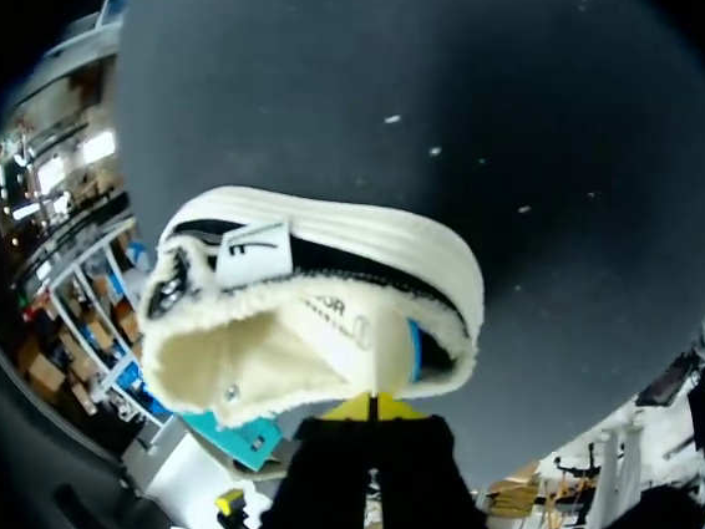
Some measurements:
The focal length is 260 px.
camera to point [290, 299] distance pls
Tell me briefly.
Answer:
From where the picture was taken, point [290, 299] is about 0.089 metres away.
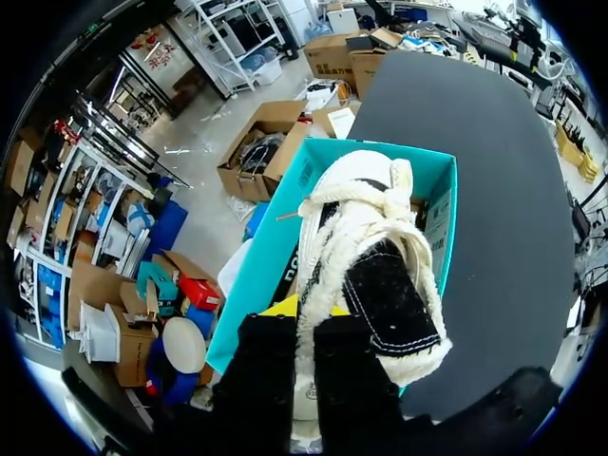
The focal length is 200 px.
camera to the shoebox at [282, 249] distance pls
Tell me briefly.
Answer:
From where the picture was taken, the shoebox at [282, 249] is about 0.286 metres away.
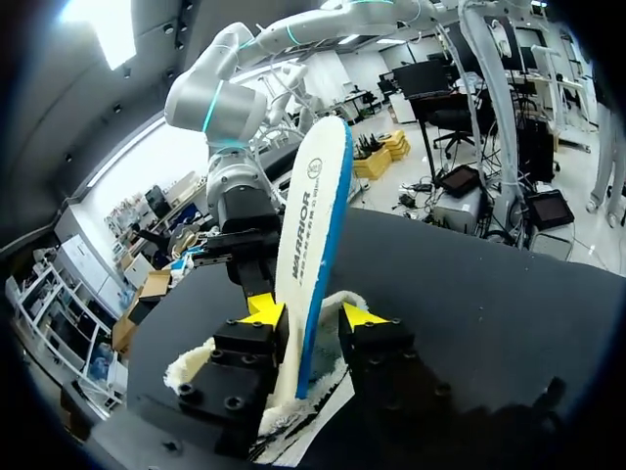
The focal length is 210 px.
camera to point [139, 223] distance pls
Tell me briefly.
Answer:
From where the picture was taken, point [139, 223] is about 3.275 metres away.
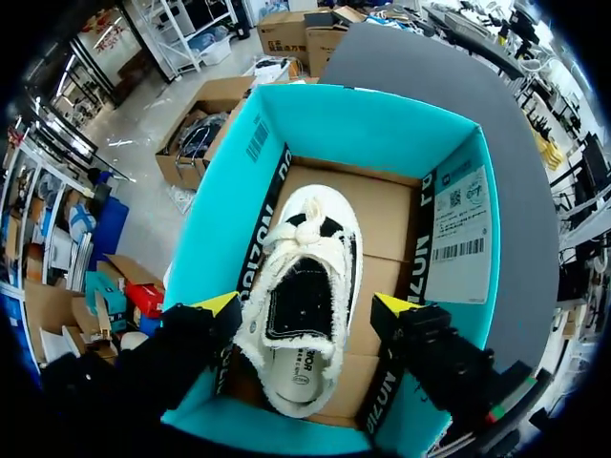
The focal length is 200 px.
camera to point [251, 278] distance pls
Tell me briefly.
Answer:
From where the picture was taken, point [251, 278] is about 0.211 metres away.
